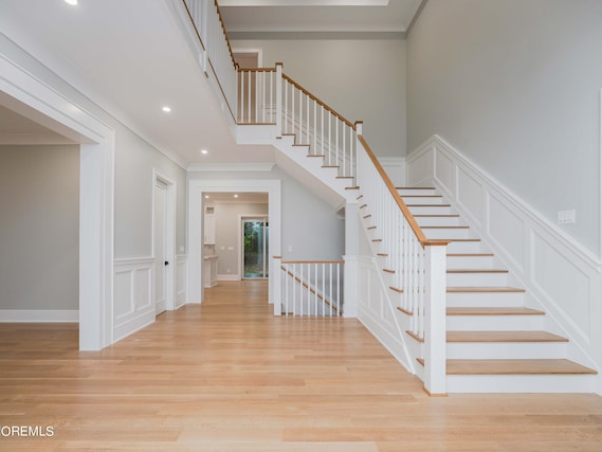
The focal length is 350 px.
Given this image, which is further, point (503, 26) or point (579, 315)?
point (503, 26)

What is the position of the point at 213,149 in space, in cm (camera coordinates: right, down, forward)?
(-145, -125, 561)

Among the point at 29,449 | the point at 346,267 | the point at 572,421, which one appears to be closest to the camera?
the point at 29,449

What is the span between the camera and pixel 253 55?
7.08m

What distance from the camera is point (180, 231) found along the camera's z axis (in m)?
6.27

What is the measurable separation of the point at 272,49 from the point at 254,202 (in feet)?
18.3

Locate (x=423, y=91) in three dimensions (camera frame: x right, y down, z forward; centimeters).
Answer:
(212, -233, 610)

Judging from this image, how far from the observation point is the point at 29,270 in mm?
4836

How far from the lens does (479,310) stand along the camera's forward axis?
3245mm

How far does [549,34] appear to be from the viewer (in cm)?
320

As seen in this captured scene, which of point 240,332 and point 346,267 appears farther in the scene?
point 346,267

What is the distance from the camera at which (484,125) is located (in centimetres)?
426

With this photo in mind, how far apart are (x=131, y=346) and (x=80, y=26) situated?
3050 mm

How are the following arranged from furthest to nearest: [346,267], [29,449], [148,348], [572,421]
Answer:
[346,267], [148,348], [572,421], [29,449]

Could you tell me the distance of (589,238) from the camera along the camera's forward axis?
274cm

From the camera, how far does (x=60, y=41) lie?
257cm

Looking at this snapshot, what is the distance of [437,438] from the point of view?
2070 millimetres

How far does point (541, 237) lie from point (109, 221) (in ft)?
14.2

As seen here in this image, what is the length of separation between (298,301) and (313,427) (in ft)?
13.6

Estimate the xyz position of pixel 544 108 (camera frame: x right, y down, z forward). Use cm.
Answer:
(222, -108, 326)

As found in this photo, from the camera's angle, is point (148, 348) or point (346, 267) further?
point (346, 267)

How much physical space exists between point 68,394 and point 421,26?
23.5ft

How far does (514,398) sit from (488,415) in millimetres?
400
